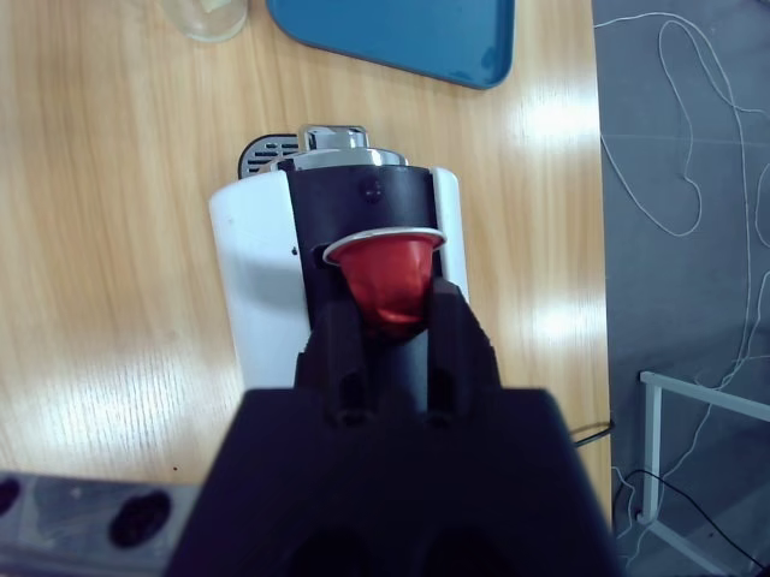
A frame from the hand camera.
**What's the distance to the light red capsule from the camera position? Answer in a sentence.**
The distance from the camera to the light red capsule is 0.101m.

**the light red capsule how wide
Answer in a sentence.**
A grasp on the light red capsule requires a jaw opening of about 0.034m.

